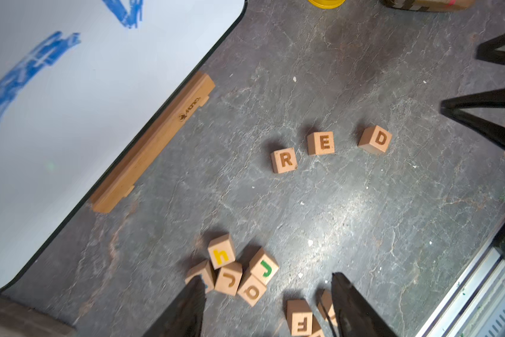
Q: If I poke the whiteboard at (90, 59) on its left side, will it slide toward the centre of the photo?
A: yes
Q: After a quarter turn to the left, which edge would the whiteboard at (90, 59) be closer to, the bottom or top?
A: bottom
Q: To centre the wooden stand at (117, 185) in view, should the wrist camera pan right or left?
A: left
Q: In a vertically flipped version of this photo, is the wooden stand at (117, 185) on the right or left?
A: left
